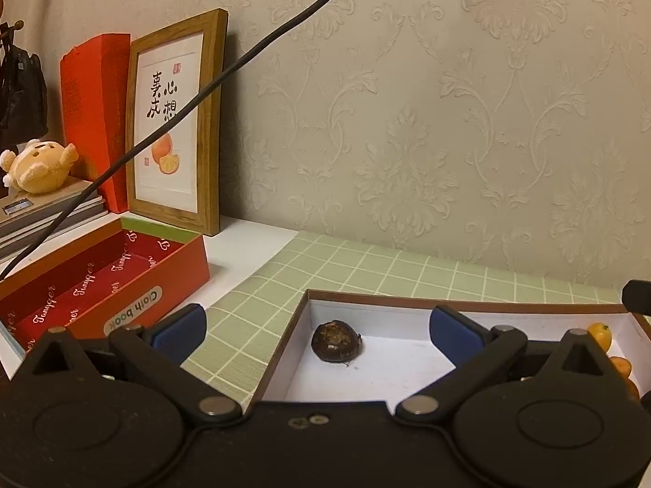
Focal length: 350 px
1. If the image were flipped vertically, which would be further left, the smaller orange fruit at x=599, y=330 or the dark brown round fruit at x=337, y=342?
the dark brown round fruit
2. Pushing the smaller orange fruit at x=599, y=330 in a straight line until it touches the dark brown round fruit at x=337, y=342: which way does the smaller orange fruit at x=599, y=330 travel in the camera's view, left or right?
left
